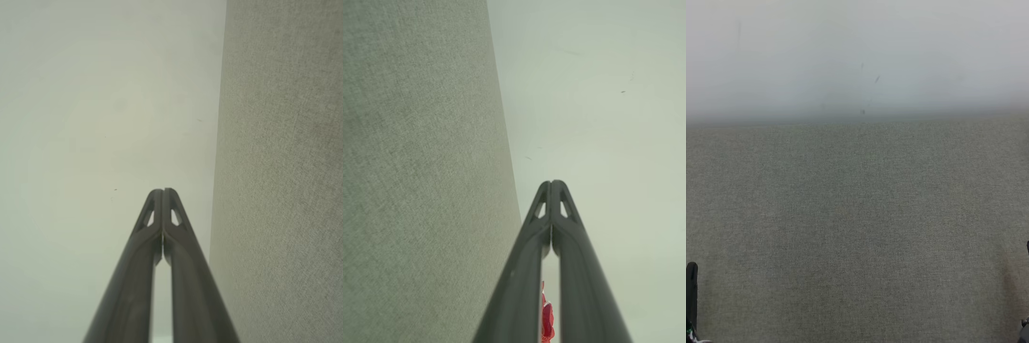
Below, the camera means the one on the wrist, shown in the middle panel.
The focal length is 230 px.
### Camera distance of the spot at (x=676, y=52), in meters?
0.351 m

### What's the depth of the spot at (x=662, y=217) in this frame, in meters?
0.427 m

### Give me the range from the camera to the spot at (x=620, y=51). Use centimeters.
37.9 cm

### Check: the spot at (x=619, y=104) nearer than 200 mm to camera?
No

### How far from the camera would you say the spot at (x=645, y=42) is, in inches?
14.3 in

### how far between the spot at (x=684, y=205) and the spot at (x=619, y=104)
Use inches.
9.3 in

